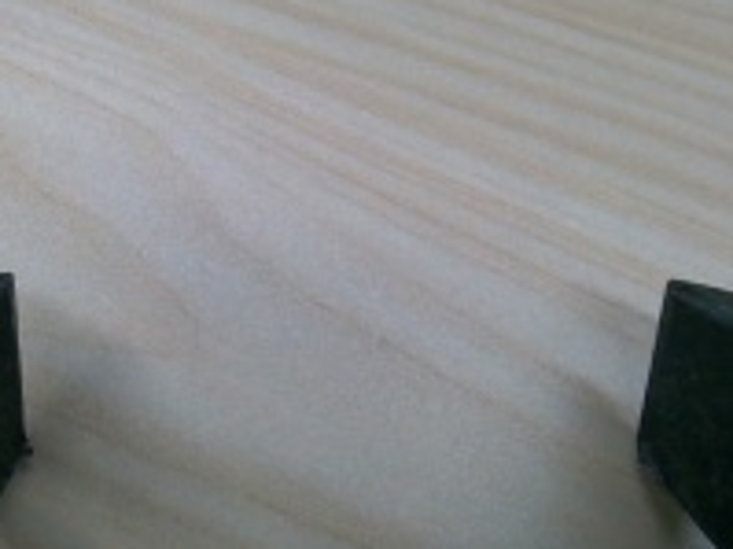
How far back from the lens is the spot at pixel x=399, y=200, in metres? 0.121 m.
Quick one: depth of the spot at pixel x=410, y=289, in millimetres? It's roughly 114 mm from the lens.
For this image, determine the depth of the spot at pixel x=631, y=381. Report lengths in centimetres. The depth is 11.2 cm.
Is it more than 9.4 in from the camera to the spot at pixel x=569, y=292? no
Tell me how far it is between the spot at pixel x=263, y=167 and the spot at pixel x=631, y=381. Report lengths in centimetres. Roughly 6.0 cm.
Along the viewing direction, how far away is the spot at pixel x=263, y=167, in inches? I'd say 4.8 in.
